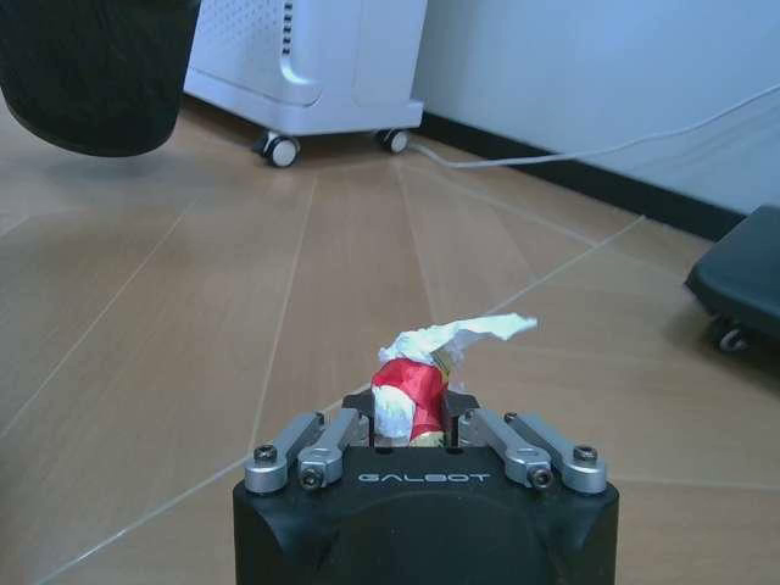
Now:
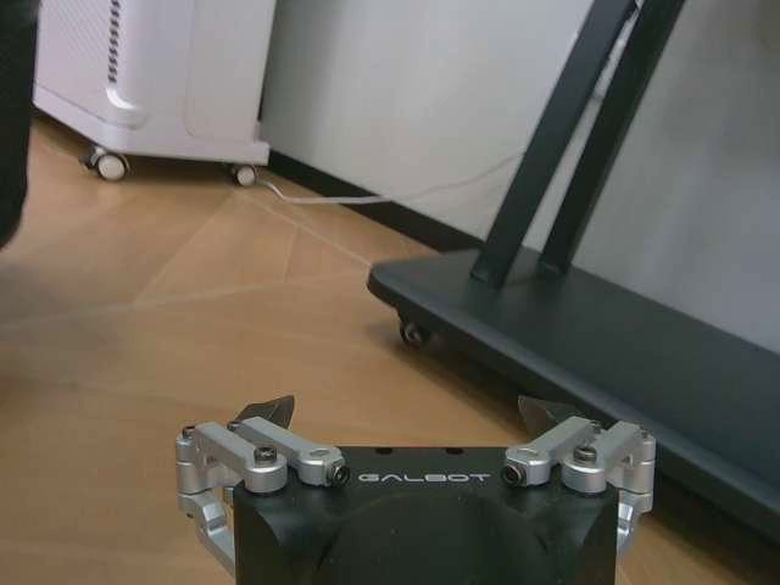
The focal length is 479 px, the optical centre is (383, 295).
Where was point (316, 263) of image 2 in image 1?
[546, 251]
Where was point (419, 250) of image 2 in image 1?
[616, 215]
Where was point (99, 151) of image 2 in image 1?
[271, 137]
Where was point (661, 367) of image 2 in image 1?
out of view
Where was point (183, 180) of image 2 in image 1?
[343, 157]
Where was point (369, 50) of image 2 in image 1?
out of view
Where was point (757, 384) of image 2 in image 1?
out of view
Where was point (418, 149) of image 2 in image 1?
[607, 94]
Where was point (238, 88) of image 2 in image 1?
[401, 43]
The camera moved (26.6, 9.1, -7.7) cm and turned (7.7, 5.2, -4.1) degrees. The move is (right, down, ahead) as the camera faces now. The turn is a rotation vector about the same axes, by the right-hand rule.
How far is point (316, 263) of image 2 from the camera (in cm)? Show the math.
In image 1: (546, 251)
Lens distortion: small
Without the rotation = (546, 251) rotated by (-7.7, -5.2, 4.1) degrees = (499, 326)
Disparity in x = 499 - 316 = 183 px
Pixels from centre = 499 - 383 = 116 px
Depth = (focal length * move right - pixels from centre * move ahead) / disparity = (479 * 26.6 - 116 * (-7.7)) / 183 = (12741.4 - (-893.2)) / 183 = 13634.6 / 183 = 74.5 cm
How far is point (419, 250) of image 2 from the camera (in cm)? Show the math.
In image 1: (616, 215)
Lens distortion: small
Without the rotation = (616, 215) rotated by (-7.7, -5.2, 4.1) degrees = (565, 296)
Disparity in x = 565 - 419 = 146 px
Pixels from centre = 565 - 383 = 182 px
Depth = (focal length * move right - pixels from centre * move ahead) / disparity = (479 * 26.6 - 182 * (-7.7)) / 146 = (12741.4 - (-1401.4)) / 146 = 14142.8 / 146 = 96.9 cm
